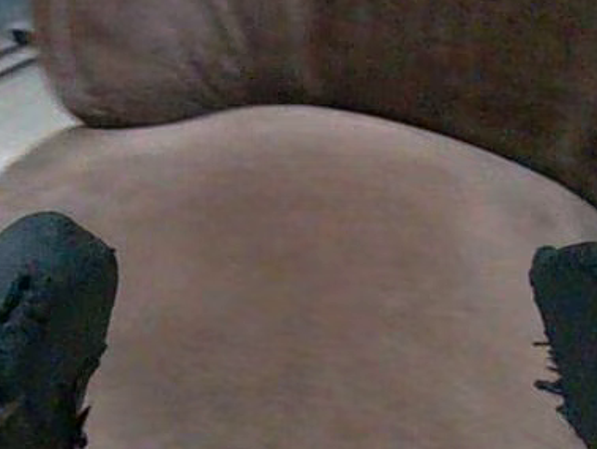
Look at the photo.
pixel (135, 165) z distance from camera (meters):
0.615
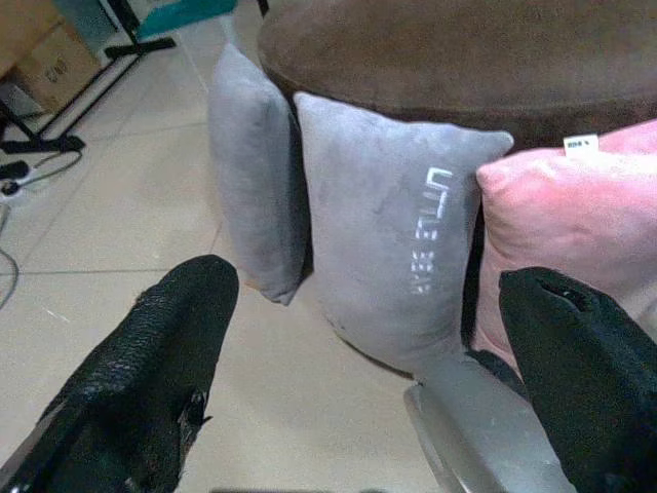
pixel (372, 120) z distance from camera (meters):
0.472
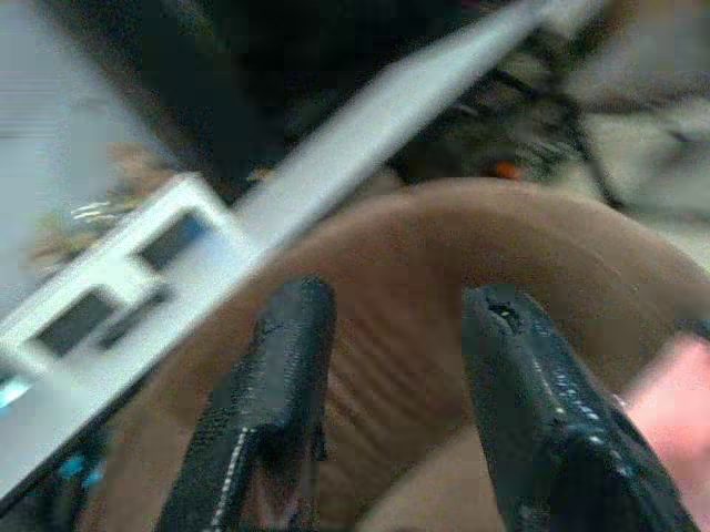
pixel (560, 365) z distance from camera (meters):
0.067
